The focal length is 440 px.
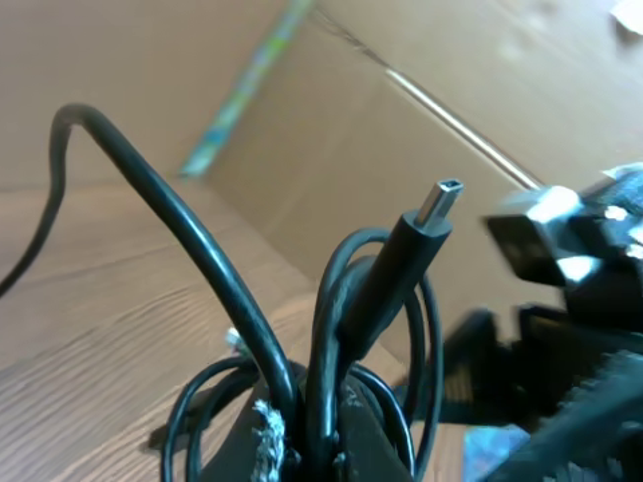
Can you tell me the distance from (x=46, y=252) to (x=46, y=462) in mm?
283

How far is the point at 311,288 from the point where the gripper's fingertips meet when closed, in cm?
84.6

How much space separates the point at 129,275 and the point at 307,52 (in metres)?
0.55

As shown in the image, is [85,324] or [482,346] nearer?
[482,346]

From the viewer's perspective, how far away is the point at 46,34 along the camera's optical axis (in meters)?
0.50

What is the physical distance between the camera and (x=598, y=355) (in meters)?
0.19

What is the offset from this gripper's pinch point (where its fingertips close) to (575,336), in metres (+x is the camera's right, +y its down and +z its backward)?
(0.119, 0.011, -0.106)

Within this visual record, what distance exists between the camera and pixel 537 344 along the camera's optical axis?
0.23m

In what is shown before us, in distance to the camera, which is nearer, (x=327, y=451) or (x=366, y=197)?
(x=327, y=451)

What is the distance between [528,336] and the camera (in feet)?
0.78

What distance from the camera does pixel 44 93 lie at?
55.2 centimetres

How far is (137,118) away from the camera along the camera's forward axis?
72.4 centimetres

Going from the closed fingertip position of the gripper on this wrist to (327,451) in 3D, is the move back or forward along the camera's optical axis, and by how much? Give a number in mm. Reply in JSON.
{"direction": "back", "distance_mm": 21}

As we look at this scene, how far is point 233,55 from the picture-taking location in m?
0.81

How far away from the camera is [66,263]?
22.64 inches

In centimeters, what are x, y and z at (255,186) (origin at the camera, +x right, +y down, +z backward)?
(-14.8, -12.1, -97.3)

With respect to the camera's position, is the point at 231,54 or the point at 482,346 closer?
the point at 482,346

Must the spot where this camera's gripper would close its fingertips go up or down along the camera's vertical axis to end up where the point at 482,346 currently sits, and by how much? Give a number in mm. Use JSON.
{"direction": "down", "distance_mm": 24}

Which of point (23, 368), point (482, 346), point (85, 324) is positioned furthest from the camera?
point (85, 324)

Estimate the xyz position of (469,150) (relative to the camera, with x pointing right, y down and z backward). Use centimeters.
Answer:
(27.2, -16.6, -80.0)

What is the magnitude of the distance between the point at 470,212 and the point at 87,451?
0.70 metres

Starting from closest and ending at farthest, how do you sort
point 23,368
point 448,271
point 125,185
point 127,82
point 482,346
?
1. point 482,346
2. point 23,368
3. point 127,82
4. point 125,185
5. point 448,271

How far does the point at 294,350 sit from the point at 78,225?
1.277 ft

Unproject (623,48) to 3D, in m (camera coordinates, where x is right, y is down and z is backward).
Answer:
(0.482, -0.307, -0.692)

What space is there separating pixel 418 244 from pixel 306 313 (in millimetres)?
781

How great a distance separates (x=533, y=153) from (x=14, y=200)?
0.83m

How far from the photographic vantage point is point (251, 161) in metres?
0.97
